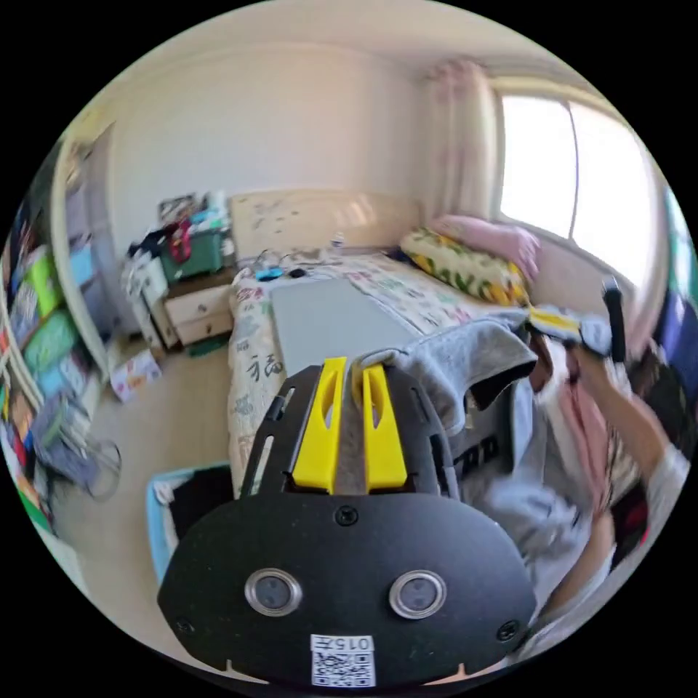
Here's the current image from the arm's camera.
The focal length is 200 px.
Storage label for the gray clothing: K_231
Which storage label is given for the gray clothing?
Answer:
The gray clothing's storage label is K_231.
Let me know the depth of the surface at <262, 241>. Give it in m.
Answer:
It's 1.55 m away.
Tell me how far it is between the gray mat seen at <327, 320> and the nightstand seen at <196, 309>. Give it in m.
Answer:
About 1.08 m apart.
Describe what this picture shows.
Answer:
A fisheye view of a bedroom shows a black gripper with yellow fingers near gray clothing, with a bed, pillows, a bright window and cluttered shelves around it.
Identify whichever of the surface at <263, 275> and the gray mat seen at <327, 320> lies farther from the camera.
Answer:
Looks like the surface at <263, 275>.
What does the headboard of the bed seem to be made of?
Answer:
The headboard seems to be made of wood.
